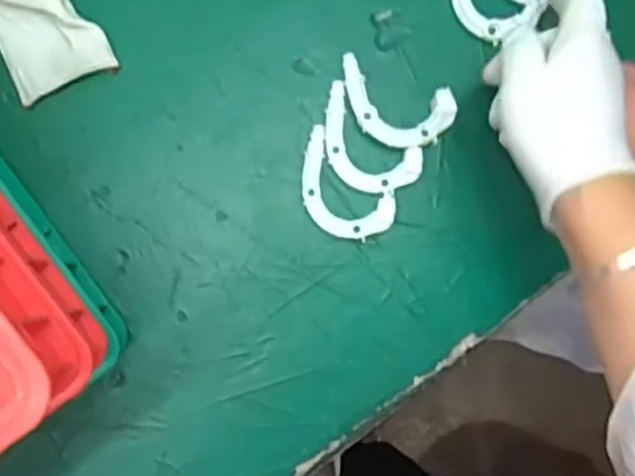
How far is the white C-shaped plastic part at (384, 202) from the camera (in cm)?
49.5
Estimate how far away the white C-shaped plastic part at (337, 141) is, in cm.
49.6
